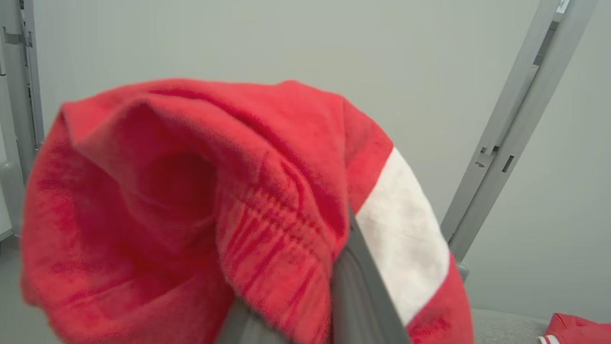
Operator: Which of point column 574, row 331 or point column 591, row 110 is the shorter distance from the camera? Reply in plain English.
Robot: Between point column 574, row 331 and point column 591, row 110, the one closer to the camera is point column 574, row 331.
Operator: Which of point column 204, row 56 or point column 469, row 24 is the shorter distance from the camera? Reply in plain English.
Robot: Between point column 204, row 56 and point column 469, row 24, the one closer to the camera is point column 469, row 24.
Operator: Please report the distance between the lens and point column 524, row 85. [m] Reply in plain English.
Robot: The estimated depth of point column 524, row 85 from the camera is 0.574 meters.
